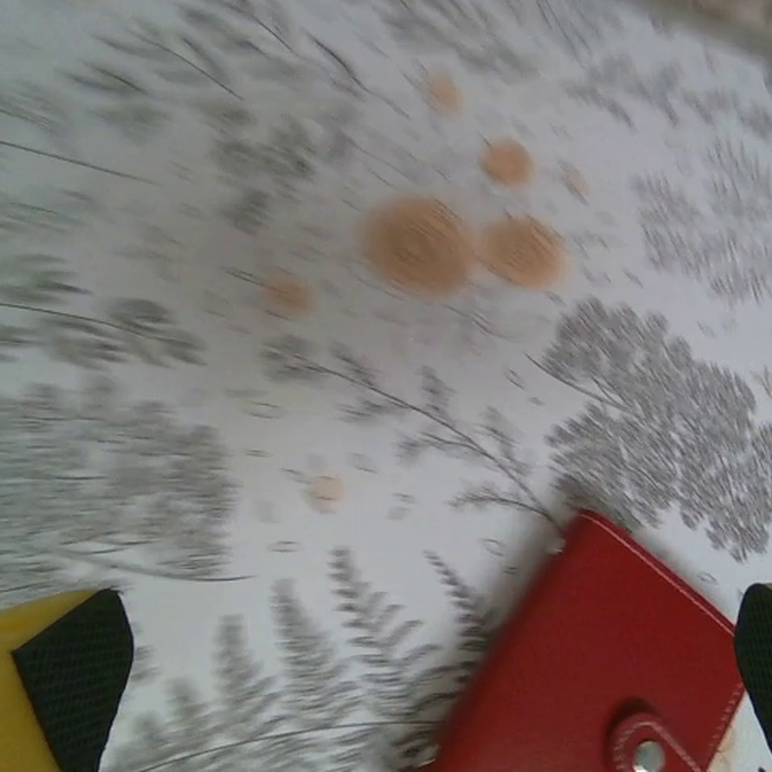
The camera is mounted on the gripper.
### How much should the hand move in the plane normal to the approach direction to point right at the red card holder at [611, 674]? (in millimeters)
It's 57 mm to the right and 90 mm down in the gripper's frame.

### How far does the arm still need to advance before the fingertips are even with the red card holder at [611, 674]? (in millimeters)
Around 63 mm forward.

